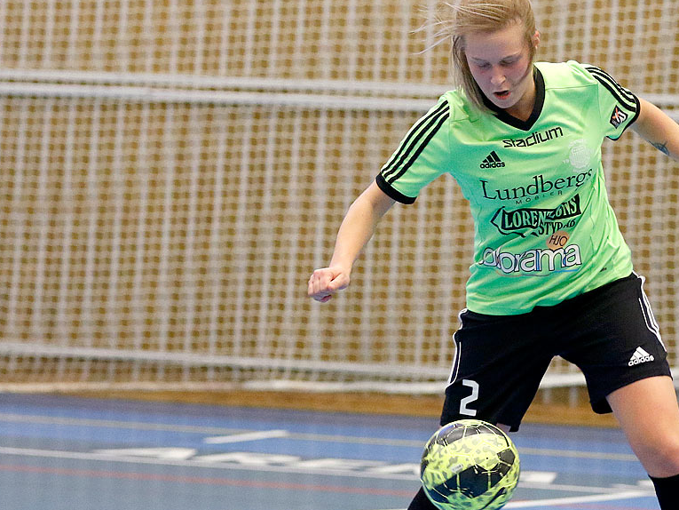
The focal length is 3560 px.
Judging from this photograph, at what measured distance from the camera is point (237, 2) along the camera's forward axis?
76.4ft

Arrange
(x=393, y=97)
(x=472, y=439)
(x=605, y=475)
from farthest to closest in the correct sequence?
(x=393, y=97) → (x=605, y=475) → (x=472, y=439)

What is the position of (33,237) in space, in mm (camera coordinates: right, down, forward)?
(-2060, -116, 24013)

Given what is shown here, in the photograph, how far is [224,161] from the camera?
23.3 meters

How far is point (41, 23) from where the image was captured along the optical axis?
24.0 m

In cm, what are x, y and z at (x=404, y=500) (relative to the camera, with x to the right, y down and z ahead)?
(28, 106, 1541)

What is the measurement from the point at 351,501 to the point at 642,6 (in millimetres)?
7284

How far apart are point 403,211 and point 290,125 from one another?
0.97 metres

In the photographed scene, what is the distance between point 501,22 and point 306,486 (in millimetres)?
8086

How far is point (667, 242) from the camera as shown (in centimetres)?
2180

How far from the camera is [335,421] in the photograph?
21.8 m

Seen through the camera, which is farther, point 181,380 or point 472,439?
point 181,380

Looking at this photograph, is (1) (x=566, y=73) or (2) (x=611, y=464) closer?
(1) (x=566, y=73)

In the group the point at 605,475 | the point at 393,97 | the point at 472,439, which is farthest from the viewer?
the point at 393,97

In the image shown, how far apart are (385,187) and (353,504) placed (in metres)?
6.27

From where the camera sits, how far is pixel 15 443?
18.5 metres

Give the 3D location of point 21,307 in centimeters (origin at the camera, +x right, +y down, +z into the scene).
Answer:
(-215, 36, 2412)

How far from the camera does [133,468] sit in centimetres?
1713

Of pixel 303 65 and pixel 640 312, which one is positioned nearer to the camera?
pixel 640 312

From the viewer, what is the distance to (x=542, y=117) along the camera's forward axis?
878 cm

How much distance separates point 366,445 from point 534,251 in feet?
34.9

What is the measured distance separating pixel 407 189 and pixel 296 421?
12.9 metres

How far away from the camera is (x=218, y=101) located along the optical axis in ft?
76.3
